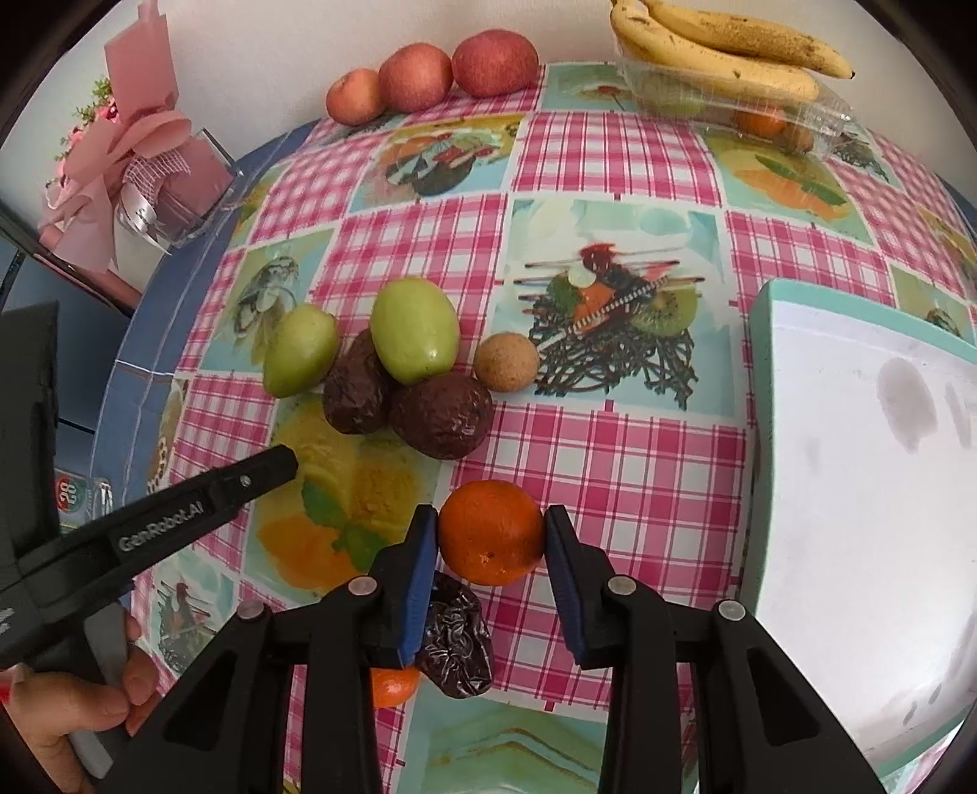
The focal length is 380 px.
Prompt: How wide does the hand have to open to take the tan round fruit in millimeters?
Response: About 27 millimeters

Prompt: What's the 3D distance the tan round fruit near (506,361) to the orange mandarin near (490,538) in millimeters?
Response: About 68 millimeters

